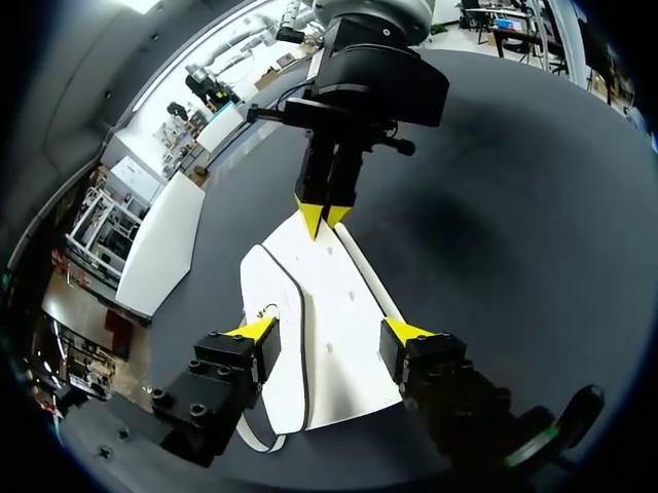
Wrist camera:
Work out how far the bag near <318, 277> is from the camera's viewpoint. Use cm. About 18 cm.
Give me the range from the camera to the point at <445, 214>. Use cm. About 21 cm.
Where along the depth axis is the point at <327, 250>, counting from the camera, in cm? About 19 cm.
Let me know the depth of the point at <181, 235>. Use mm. About 489 mm.
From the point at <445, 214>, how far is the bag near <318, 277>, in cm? About 15 cm.
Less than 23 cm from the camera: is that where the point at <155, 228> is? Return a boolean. False
